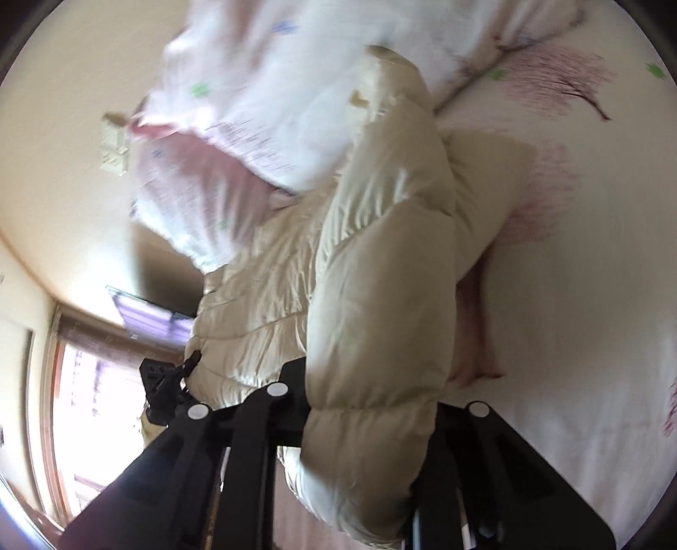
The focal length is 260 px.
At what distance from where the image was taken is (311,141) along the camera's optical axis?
11.76 inches

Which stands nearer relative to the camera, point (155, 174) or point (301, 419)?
point (301, 419)

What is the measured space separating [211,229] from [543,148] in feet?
1.812

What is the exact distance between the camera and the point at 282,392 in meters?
0.078

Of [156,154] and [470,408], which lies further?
[156,154]

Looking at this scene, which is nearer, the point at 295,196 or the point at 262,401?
the point at 262,401

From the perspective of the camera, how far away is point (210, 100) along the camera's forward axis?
23.1 centimetres

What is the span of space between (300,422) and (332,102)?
29.5 centimetres

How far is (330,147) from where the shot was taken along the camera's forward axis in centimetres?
29.8

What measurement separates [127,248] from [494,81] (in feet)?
3.825

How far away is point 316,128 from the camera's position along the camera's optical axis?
279 millimetres

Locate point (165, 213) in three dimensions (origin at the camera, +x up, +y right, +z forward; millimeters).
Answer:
(150, -389, 479)

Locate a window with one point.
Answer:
[85, 402]

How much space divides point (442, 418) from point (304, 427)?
0.043 meters

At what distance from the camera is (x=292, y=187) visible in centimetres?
39.4

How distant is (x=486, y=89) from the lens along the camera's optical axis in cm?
17.8

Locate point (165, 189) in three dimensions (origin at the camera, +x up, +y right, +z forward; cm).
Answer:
(18.5, -35.5, 42.7)

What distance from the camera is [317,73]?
20.7 cm
